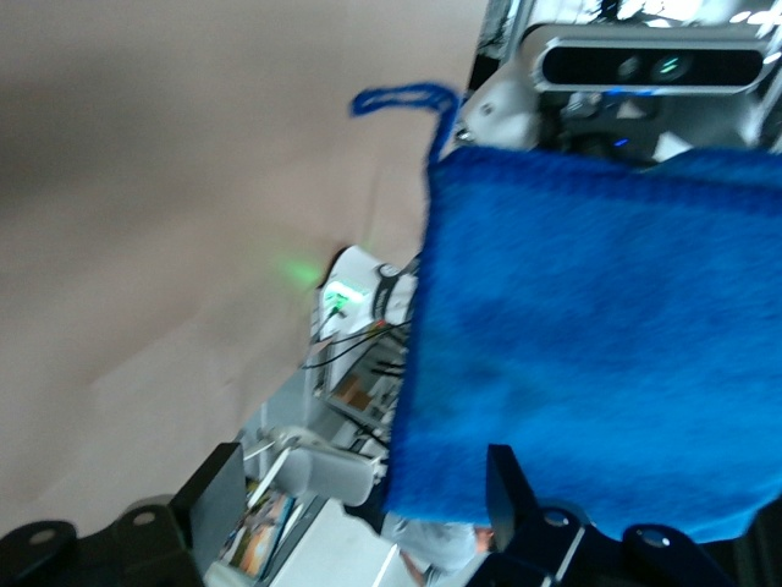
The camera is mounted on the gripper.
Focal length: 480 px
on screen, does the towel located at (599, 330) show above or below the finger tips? Above
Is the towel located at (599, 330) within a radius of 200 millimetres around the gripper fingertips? Yes
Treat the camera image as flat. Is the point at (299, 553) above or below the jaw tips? Below
